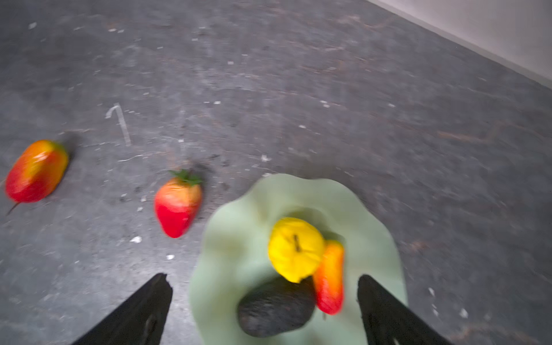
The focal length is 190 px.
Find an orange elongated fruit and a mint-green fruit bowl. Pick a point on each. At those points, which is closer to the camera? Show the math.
Orange elongated fruit: pixel (328, 274), depth ≈ 21.5 cm
Mint-green fruit bowl: pixel (234, 267), depth ≈ 23.7 cm
Compare the depths: 21.5 < 23.7
Closer to the camera: orange elongated fruit
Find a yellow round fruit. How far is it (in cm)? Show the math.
Pixel: (296, 243)
Edge pixels: (269, 243), (322, 257)
Size in the image = sqrt((322 - 269)^2 + (257 - 243)^2) = 55 px
Actual size ≈ 5.7 cm
Distance from the camera = focal length * actual size / size in the image = 190 * 5.7 / 55 = 19.7 cm
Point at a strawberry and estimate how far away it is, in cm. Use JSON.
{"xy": [177, 203], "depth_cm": 22.8}
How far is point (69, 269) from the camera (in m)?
0.25
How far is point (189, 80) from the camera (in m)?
0.30
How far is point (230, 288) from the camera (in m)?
0.23
